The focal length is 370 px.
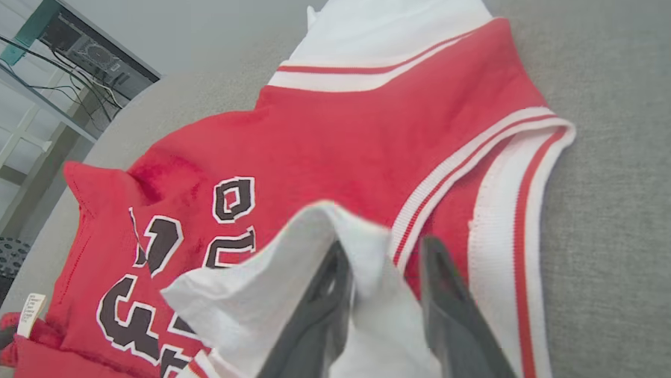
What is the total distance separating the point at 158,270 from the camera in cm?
20.9

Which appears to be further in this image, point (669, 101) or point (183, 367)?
point (183, 367)

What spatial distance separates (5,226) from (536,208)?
7.964 ft

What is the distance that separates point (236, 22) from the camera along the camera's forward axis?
77.7 cm

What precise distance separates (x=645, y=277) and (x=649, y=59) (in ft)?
0.279

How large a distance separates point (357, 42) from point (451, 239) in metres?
0.139

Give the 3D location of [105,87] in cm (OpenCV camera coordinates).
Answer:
(-85.3, -37.4, 149.9)

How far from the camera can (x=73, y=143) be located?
2071 mm

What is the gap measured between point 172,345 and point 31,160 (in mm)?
2371

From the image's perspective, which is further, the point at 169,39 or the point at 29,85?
the point at 29,85

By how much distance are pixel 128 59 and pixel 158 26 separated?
648 mm

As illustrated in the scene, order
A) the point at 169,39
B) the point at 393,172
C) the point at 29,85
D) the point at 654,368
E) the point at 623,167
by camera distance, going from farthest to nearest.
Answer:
the point at 29,85 > the point at 169,39 > the point at 393,172 > the point at 623,167 > the point at 654,368

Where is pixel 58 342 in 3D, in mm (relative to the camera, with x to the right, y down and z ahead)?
(-194, 108, 270)

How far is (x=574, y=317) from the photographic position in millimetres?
97

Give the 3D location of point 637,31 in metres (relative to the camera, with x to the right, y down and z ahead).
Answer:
(0.118, -0.063, 0.133)

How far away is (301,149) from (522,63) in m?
0.115

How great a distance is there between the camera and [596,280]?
0.323ft

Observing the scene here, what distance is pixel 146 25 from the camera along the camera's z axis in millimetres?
878

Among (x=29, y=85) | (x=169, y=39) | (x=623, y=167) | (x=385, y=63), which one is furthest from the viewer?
(x=29, y=85)

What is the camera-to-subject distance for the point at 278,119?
0.742 feet

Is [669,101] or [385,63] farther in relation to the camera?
[385,63]

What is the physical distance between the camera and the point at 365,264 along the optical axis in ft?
0.304

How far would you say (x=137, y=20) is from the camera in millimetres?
875
